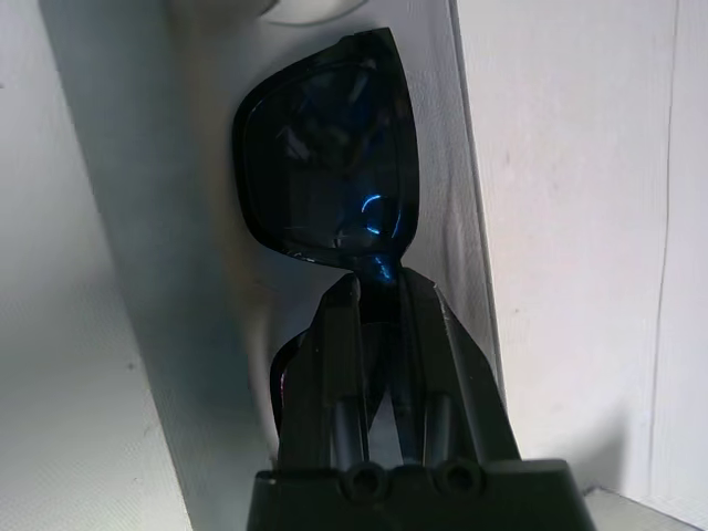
[request] How far off is the black sunglasses seen at (326, 143) from whoever took this picture? Round it.
[reply] ~5 in
[request] Tell me how far into the scene the point at (312, 274) sits, measured from the camera. Round it.
[reply] ~5 in
[request] What's the depth to the point at (61, 190)? Round it.
[reply] ~4 in
[request] From the viewpoint of this shot, is the point at (428, 96) under 9.5 in away? (yes/no)
[reply] Yes
[request] How far is the point at (74, 386) from where the picture was taken? Round it.
[reply] ~4 in
